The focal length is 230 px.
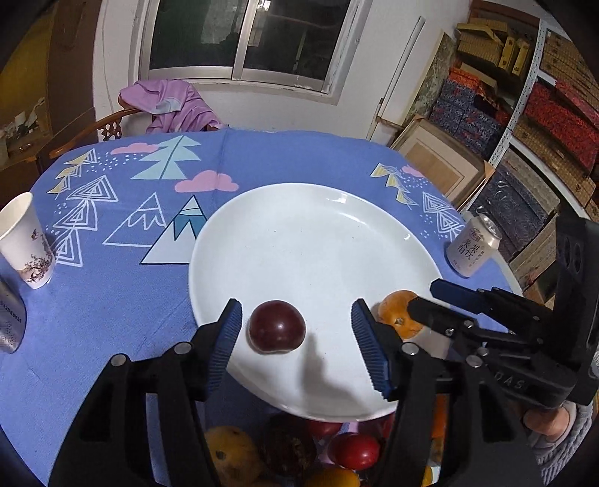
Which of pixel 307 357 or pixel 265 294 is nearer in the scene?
pixel 307 357

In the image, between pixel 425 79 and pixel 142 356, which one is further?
pixel 425 79

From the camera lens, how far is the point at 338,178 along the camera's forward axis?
379 mm

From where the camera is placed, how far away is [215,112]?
3.347ft

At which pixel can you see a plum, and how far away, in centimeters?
[277, 327], 14.3 centimeters

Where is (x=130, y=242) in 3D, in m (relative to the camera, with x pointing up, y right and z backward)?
(0.005, -0.177, -0.201)

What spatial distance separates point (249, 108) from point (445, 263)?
118.5 centimetres

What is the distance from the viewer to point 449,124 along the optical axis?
1.079m

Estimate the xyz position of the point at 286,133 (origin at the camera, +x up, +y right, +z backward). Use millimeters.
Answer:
(247, -21, -458)

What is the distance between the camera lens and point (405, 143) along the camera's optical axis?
1260 millimetres

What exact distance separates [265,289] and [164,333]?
0.319 feet

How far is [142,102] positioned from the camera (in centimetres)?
63.3

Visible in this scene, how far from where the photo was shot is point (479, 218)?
0.260m

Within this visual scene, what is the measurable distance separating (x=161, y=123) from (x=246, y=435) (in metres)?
1.001

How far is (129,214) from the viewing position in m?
0.224

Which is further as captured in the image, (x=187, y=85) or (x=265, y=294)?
(x=187, y=85)

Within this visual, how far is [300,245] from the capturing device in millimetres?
247

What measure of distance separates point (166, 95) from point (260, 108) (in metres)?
0.557
